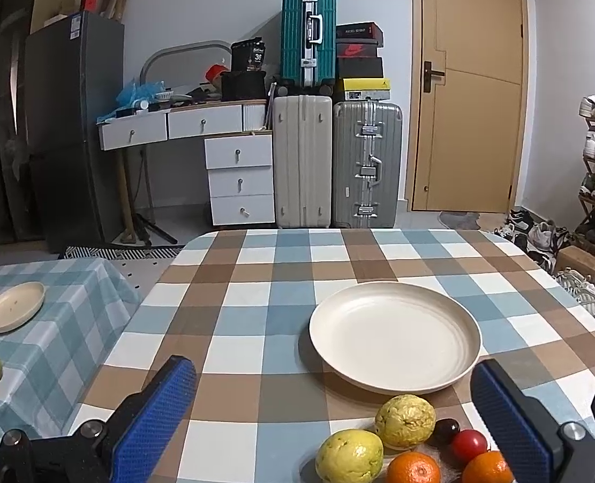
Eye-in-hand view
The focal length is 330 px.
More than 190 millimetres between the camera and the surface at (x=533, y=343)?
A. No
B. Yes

B

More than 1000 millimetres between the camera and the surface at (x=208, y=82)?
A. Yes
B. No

A

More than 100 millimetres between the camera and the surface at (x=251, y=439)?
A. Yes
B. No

A

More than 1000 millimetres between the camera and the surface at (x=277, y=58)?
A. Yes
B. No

A

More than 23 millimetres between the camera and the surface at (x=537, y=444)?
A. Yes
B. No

A

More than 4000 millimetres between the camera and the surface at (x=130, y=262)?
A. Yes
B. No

B

